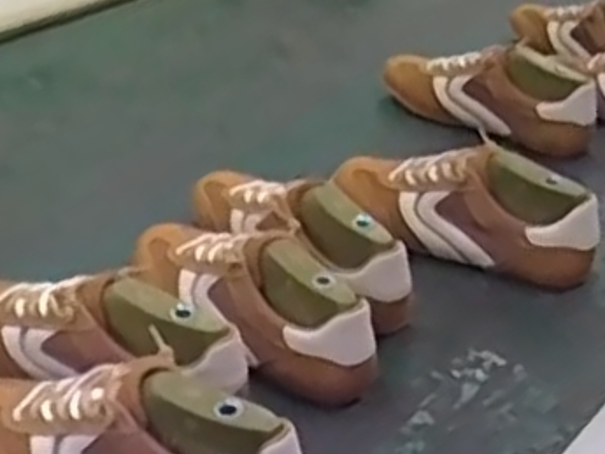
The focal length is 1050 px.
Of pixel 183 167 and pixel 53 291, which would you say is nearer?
pixel 53 291

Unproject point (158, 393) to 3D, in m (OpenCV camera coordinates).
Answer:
(-0.083, 0.096, 0.608)

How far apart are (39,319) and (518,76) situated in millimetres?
567

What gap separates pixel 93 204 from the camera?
3.214 ft

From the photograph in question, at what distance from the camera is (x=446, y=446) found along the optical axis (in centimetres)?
68.6

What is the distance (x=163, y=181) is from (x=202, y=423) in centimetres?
44.6

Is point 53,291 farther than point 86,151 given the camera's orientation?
No

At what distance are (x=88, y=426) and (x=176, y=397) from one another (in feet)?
0.208

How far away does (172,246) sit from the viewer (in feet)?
2.742

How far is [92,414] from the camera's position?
0.616 meters

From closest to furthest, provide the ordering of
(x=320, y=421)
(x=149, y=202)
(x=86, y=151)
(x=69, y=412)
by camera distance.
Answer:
(x=69, y=412) < (x=320, y=421) < (x=149, y=202) < (x=86, y=151)

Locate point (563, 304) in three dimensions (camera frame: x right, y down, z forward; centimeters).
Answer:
(21.6, 6.4, 85.7)

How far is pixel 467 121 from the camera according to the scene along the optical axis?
1120 millimetres

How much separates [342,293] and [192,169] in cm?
35.6

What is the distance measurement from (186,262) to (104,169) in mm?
260

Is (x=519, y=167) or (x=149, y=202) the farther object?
(x=149, y=202)

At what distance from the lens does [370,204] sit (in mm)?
894

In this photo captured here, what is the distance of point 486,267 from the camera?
0.871 m

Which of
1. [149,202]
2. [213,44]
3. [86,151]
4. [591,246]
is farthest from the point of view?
[213,44]

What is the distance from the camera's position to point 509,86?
3.516 ft

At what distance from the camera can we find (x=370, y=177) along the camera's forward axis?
0.937 meters

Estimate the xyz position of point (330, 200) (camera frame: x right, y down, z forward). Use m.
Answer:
(0.022, -0.020, 0.806)

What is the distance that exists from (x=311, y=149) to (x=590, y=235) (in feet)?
1.141
